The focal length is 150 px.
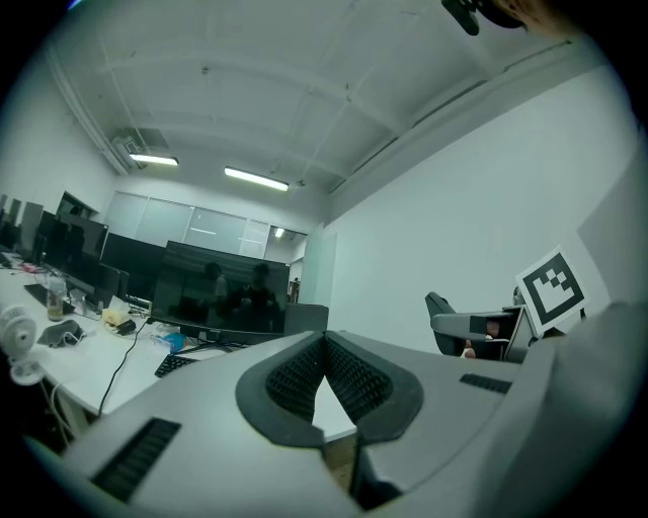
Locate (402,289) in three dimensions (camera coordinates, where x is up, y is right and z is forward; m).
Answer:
(-0.367, 0.886, 1.613)

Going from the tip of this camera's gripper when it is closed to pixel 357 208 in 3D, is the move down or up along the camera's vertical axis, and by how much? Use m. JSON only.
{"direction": "up", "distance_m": 0.975}

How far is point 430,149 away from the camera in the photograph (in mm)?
1832

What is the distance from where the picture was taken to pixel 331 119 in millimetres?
2328

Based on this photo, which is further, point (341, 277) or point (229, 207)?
point (229, 207)

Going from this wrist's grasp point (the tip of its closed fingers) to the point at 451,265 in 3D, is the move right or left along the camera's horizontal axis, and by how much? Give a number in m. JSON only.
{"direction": "right", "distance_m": 1.160}

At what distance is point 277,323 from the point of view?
0.759m

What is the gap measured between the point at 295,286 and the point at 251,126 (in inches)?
160.34

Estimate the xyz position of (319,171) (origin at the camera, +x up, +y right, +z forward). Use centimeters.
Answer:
(240.0, -14.3, 391.1)

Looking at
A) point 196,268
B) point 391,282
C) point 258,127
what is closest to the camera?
point 196,268

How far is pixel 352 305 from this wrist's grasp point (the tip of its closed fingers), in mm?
2345

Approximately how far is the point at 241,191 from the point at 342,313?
3.822 m

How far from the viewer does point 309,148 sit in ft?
10.166

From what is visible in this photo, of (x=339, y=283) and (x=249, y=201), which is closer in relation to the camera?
(x=339, y=283)

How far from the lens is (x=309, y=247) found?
3.713m

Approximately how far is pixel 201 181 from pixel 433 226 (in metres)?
4.936

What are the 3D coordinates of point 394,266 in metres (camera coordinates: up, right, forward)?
(-0.110, 0.860, 1.786)

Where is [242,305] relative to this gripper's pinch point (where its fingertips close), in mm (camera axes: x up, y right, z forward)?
(-185, -420, 586)

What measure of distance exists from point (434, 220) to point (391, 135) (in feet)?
7.483

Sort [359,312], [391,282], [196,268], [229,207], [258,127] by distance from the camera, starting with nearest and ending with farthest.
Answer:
[196,268]
[391,282]
[359,312]
[258,127]
[229,207]

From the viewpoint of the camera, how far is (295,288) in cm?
417.8

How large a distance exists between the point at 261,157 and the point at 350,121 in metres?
2.371

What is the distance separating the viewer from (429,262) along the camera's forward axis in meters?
1.383

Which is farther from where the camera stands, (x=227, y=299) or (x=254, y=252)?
(x=254, y=252)

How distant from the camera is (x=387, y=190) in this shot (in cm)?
214.2

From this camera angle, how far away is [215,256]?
2.247 feet

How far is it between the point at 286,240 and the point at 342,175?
230.2 cm
